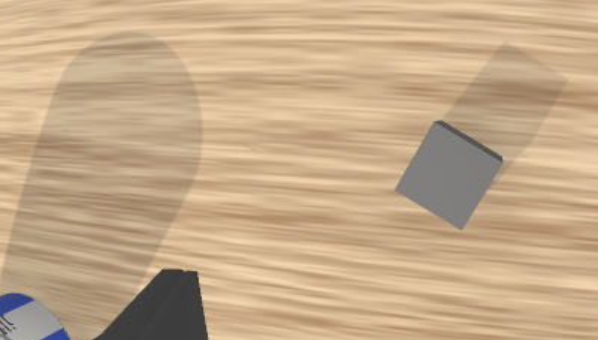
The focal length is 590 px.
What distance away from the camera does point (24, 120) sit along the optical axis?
269mm

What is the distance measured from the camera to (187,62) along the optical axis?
0.236 metres

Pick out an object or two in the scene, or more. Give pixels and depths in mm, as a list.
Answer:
- cube [449, 174]: 181 mm

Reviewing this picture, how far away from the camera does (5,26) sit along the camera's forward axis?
26.8 centimetres

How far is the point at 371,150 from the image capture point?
21.5 cm

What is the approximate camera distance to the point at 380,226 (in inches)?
8.53
